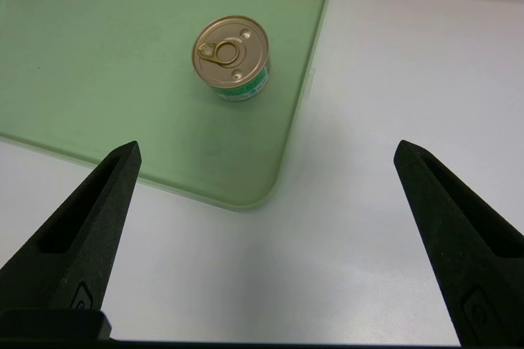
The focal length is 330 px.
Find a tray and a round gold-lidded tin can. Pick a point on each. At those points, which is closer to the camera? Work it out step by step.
Tray: pixel (78, 83), depth ≈ 35.1 cm
Round gold-lidded tin can: pixel (231, 44), depth ≈ 28.3 cm
Depths: 28.3 < 35.1
Closer to the camera: round gold-lidded tin can
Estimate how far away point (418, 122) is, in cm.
27.4
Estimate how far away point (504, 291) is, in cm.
6.6
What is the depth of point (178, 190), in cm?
30.4
